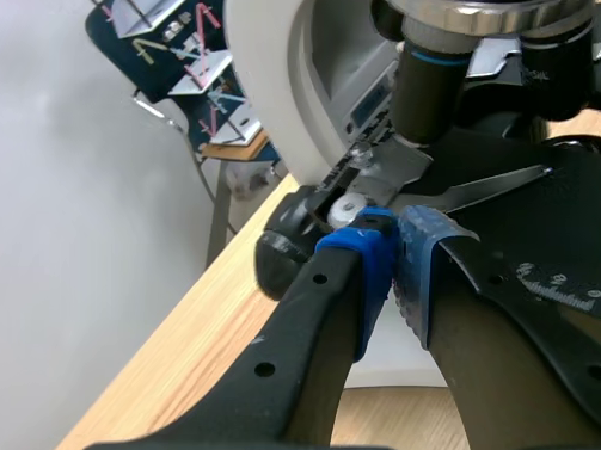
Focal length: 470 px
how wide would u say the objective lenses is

About 2.0 cm

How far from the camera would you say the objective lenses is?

About 14.2 cm

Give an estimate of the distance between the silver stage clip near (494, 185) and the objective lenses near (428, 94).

About 3.8 cm

